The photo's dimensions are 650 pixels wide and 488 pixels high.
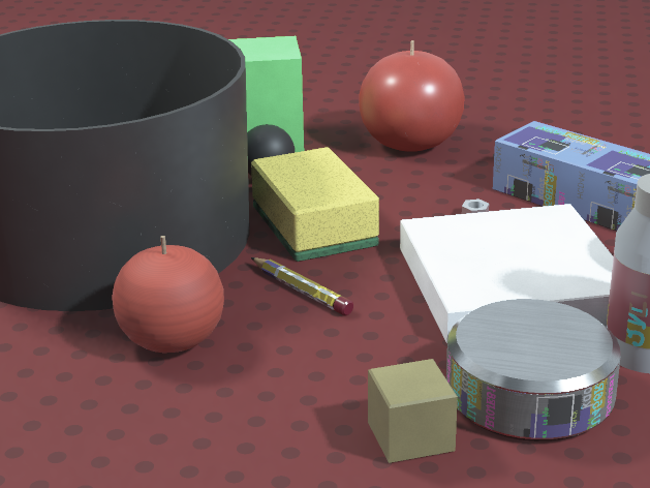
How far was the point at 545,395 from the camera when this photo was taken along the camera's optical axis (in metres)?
0.58

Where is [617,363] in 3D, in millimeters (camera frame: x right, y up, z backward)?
(142, -58, -597)

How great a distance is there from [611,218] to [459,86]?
163mm

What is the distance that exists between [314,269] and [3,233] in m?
0.19

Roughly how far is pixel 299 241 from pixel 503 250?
125 mm

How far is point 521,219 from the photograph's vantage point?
758mm

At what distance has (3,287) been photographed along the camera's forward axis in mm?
715

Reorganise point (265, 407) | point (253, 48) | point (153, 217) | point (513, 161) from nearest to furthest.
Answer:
point (265, 407)
point (153, 217)
point (513, 161)
point (253, 48)

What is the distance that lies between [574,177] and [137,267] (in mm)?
306

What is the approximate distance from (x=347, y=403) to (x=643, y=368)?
0.16 metres

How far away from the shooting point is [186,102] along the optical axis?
2.751 ft

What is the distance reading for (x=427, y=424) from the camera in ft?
1.88

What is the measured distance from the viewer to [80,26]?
0.83m

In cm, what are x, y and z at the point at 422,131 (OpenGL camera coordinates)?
(6.9, 8.0, -87.3)

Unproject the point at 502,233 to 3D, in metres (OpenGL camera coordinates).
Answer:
(0.108, 0.007, -0.743)

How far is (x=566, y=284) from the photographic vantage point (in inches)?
27.00

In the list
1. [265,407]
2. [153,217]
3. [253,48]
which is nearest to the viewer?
[265,407]

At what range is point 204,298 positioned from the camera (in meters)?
0.65

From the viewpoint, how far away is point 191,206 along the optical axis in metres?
0.71

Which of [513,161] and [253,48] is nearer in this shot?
[513,161]

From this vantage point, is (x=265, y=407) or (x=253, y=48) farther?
(x=253, y=48)

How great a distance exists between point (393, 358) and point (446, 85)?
0.28 meters
